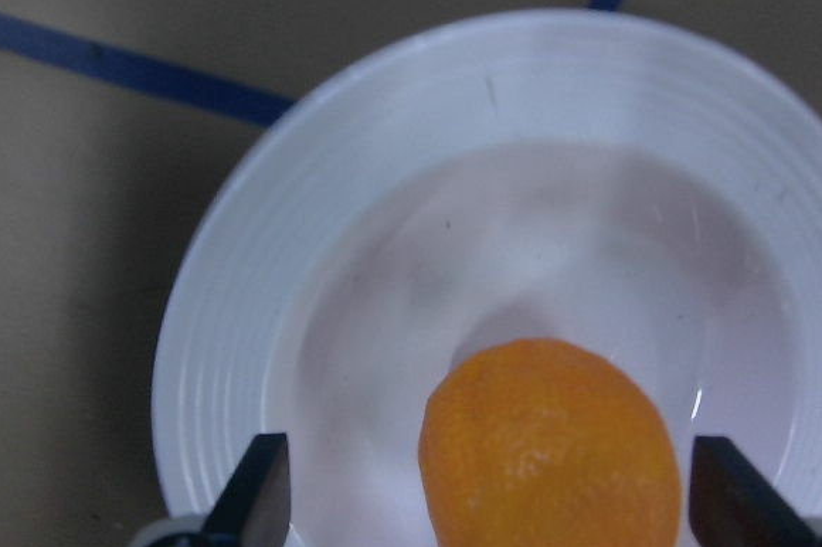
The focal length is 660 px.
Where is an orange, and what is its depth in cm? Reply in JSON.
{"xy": [553, 462], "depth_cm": 16.1}
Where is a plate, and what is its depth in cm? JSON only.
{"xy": [250, 322], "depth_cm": 18.6}
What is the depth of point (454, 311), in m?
0.21
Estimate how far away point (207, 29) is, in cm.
19.5
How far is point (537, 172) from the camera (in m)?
0.19
